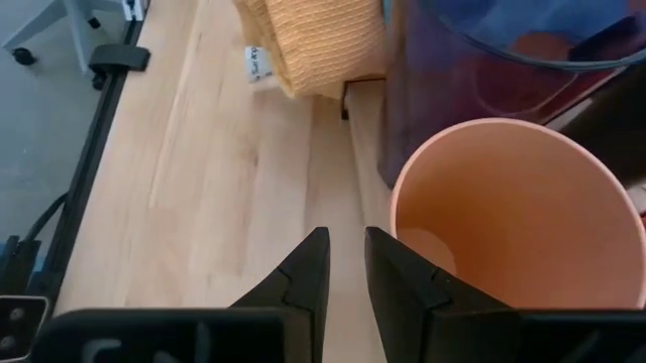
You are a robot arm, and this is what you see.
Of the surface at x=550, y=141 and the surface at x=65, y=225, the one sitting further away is the surface at x=65, y=225.
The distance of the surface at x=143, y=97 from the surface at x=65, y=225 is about 139 millimeters.
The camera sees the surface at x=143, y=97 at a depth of 330 millimeters.
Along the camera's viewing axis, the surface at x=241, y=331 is 36 millimeters out.
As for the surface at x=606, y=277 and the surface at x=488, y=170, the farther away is the surface at x=488, y=170.
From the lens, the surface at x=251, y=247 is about 276 millimeters away.
